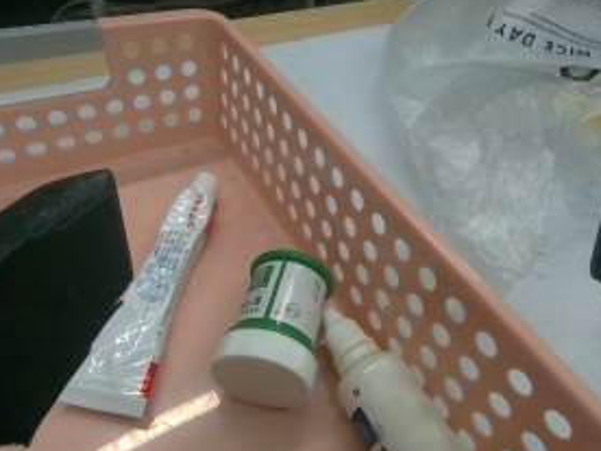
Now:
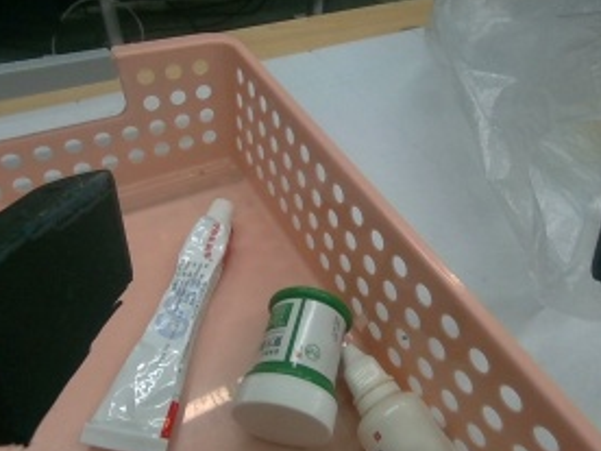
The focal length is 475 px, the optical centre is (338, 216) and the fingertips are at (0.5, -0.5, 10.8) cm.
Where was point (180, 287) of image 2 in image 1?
[162, 254]
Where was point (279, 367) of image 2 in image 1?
[259, 323]
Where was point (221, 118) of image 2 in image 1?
[206, 96]
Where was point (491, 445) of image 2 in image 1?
[469, 398]
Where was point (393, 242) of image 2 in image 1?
[372, 200]
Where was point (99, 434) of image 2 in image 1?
[76, 393]
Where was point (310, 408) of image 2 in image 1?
[290, 362]
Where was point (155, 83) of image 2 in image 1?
[140, 57]
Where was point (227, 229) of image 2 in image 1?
[210, 201]
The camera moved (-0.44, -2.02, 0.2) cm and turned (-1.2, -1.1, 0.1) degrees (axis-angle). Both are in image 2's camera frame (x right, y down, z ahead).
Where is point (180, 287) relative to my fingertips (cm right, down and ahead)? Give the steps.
Same point in image 1: (162, 254)
Lens distortion: small
Without the rotation = (162, 254) rotated by (1.2, 1.1, -0.1) degrees = (173, 244)
Disparity in y = 244 − 287 = -43 px
Pixels from centre = 244 − 216 = 28 px
Depth = (focal length × move down − pixels from centre × move ahead) / disparity = (475 × (-2.02) − 28 × 0.2) / (-43) = (-959.5 − 5.6) / (-43) = -965.1 / (-43) = 22.4 cm
Right of the camera = (x − centre x) × depth / focal length = (180 − 338) × 22.4 / 475 = -7.5 cm
Down from the camera = (y − centre y) × depth / focal length = (287 − 216) × 22.4 / 475 = 3.3 cm
Offset = (right, down, depth) − fingertips = (-7.5, 3.3, 22.4) − (0.5, -0.5, 10.8) = (-8.0, 3.8, 11.6) cm
Between the fingers? no
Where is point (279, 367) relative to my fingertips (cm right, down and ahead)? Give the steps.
Same point in image 1: (259, 323)
Lens distortion: small
Without the rotation = (259, 323) rotated by (1.2, 1.1, -0.1) degrees = (269, 312)
Disparity in y = 312 − 367 = -55 px
Pixels from centre = 312 − 216 = 96 px
Depth = (focal length × move down − pixels from centre × move ahead) / disparity = (475 × (-2.02) − 96 × 0.2) / (-55) = (-959.5 − 19.2) / (-55) = -978.7 / (-55) = 17.8 cm
Right of the camera = (x − centre x) × depth / focal length = (279 − 338) × 17.8 / 475 = -2.2 cm
Down from the camera = (y − centre y) × depth / focal length = (367 − 216) × 17.8 / 475 = 5.7 cm
Offset = (right, down, depth) − fingertips = (-2.2, 5.7, 17.8) − (0.5, -0.5, 10.8) = (-2.7, 6.2, 7.0) cm
Between the fingers? no
